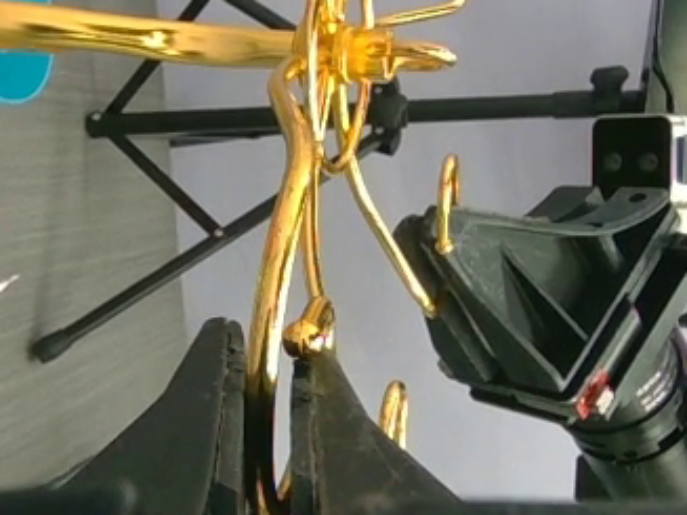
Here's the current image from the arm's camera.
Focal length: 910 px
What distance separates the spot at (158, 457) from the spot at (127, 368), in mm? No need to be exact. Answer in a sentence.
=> My estimate is 726mm.
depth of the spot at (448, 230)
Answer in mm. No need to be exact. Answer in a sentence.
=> The spot at (448, 230) sits about 316mm away.
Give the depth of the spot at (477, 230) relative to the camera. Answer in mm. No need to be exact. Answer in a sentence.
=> The depth is 323mm.
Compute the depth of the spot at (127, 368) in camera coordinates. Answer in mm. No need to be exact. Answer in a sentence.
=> The depth is 787mm.
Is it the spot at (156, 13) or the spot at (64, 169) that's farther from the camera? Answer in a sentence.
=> I'd go with the spot at (156, 13).
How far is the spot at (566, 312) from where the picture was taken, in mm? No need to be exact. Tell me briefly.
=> Looks like 347mm.
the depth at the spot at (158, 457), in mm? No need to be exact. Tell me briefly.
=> Around 86mm.
